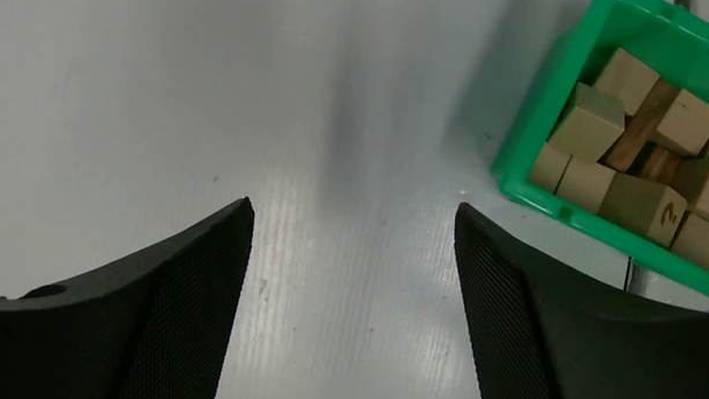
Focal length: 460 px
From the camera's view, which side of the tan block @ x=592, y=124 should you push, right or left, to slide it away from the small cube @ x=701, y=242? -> right
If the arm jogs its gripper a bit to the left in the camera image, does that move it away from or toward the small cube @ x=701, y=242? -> away from
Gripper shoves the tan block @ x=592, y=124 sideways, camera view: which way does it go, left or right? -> right
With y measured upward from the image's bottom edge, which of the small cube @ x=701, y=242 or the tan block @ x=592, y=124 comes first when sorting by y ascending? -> the small cube
